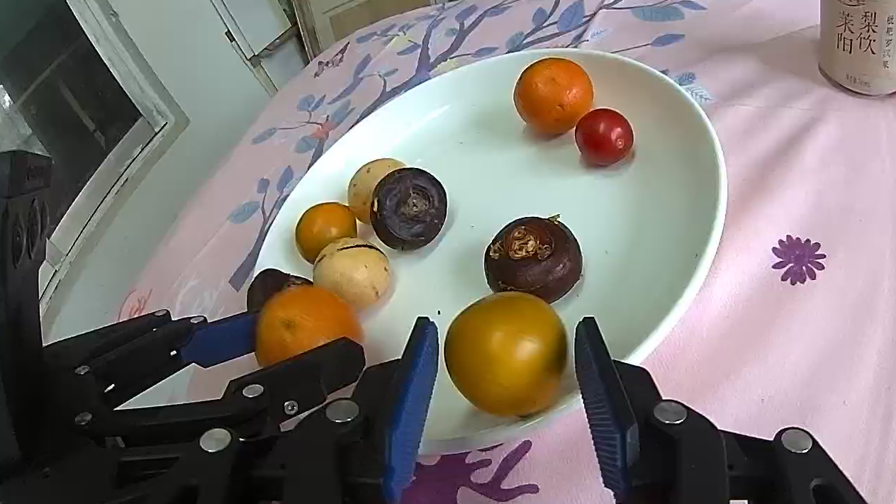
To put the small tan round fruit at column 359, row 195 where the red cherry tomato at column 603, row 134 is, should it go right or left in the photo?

Right

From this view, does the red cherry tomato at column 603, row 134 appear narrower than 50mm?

Yes

